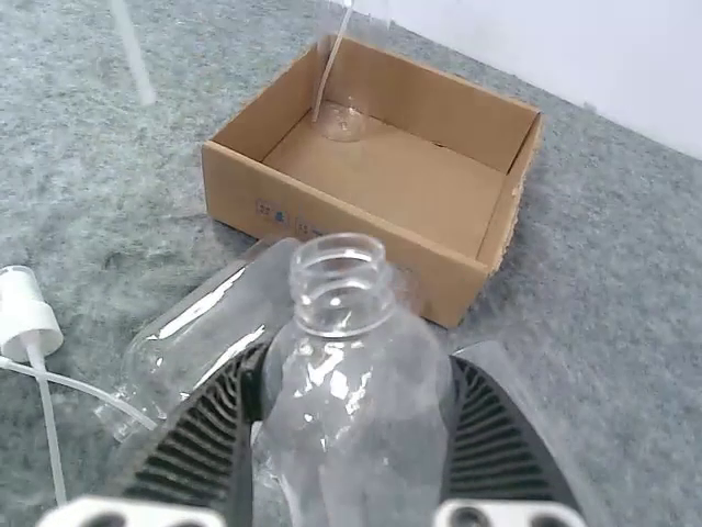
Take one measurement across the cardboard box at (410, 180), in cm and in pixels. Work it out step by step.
True span ≈ 16.4 cm
Opposite edges: (247, 104), (513, 228)
Apparent span = √((513 - 247)² + (228 - 104)²) = 293 px
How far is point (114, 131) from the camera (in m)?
0.325
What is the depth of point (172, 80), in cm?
36.4
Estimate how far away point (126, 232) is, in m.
0.274
